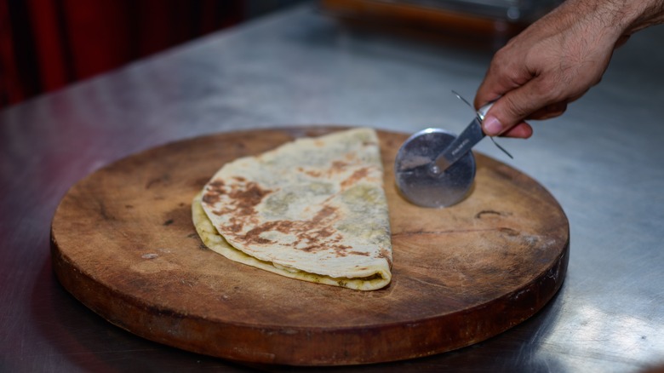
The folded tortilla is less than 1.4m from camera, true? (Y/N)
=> Y.
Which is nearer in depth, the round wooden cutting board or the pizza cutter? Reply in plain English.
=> The round wooden cutting board is in front.
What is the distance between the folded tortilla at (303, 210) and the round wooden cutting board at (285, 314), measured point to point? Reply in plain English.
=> I'd say 0.162m.
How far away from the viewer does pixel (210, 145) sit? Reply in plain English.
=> Roughly 1.073m.
